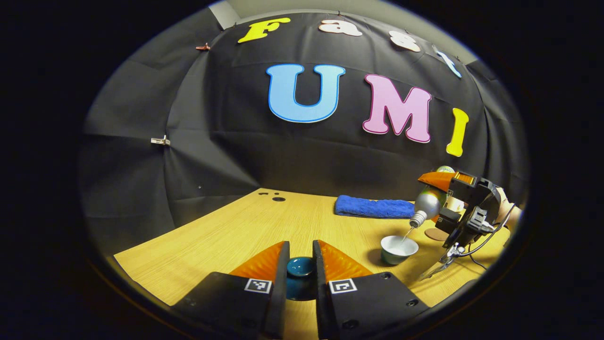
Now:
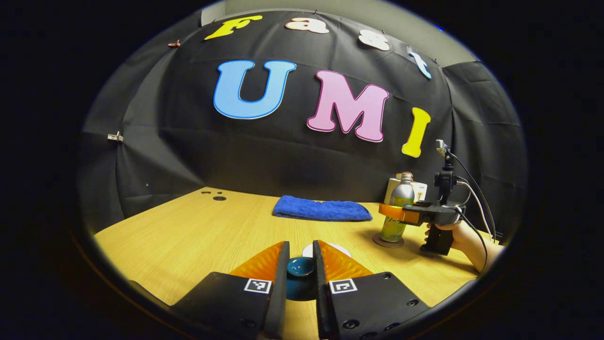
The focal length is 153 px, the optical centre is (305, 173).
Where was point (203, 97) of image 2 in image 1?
[256, 101]
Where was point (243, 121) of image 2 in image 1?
[301, 124]
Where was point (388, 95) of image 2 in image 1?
[430, 97]
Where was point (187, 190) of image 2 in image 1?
[243, 192]
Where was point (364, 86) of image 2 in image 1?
[409, 89]
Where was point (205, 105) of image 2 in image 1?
[260, 109]
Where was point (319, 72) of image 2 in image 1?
[367, 76]
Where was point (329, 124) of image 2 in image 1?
[383, 127]
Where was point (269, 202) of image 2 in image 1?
[328, 202]
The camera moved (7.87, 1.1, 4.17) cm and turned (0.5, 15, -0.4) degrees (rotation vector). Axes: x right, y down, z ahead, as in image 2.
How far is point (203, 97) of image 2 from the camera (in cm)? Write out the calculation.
In image 1: (256, 101)
Lens distortion: too large to triangulate
Depth ≈ 46.9 cm
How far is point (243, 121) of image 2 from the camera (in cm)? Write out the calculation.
In image 1: (301, 124)
Lens distortion: too large to triangulate
Depth ≈ 55.7 cm
